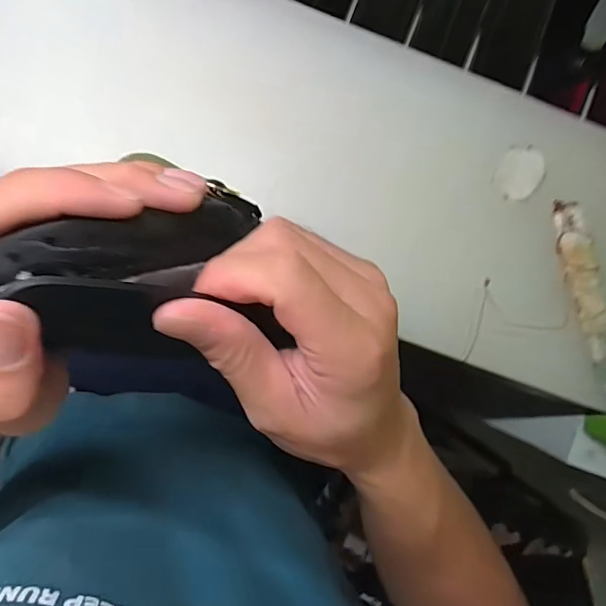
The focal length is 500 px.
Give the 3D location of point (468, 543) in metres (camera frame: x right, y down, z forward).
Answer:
(0.103, 0.149, 0.324)

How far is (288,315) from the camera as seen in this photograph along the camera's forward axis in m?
0.185

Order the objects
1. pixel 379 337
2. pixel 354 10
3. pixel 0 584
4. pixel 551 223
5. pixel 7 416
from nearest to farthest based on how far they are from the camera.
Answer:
pixel 7 416 < pixel 379 337 < pixel 0 584 < pixel 551 223 < pixel 354 10

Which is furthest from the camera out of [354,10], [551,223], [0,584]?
[354,10]

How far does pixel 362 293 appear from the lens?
0.208 meters

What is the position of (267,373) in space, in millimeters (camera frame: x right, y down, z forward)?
(-15, 28, 208)

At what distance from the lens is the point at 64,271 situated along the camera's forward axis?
0.527 feet

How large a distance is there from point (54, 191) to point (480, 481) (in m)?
0.933

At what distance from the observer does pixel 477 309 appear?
417mm

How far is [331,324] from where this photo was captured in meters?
0.183

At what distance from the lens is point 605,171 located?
45.7 cm

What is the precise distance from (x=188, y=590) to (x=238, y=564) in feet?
0.112

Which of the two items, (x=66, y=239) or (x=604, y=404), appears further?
(x=604, y=404)

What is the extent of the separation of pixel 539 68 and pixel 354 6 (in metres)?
0.194

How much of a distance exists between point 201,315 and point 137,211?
0.146 ft

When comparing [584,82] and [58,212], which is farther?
[584,82]

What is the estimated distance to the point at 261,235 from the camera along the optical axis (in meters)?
0.201

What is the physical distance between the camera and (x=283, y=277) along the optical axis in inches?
7.06

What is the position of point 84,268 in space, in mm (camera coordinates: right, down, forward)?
(-74, -12, 167)

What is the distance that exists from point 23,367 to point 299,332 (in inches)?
3.63

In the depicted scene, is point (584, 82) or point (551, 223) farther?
point (584, 82)

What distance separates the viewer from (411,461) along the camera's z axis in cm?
27.1
